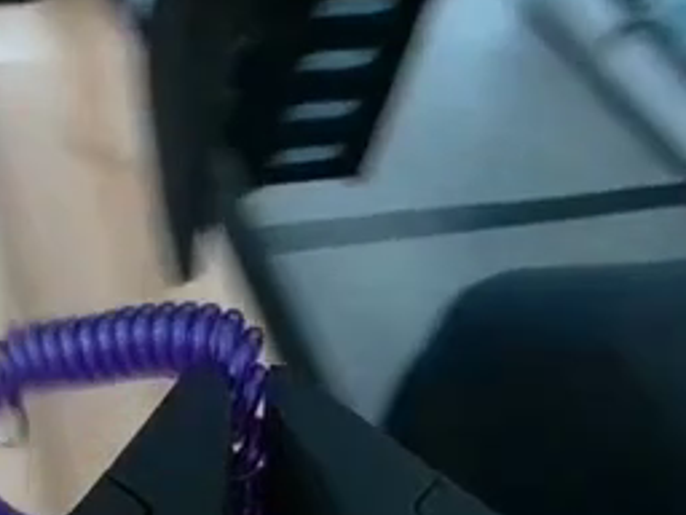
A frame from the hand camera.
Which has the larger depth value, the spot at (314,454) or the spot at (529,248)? spot at (529,248)
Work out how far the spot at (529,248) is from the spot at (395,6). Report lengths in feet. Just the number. 4.0
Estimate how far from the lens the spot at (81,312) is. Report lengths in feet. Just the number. 1.1
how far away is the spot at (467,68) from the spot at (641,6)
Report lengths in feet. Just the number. 1.9
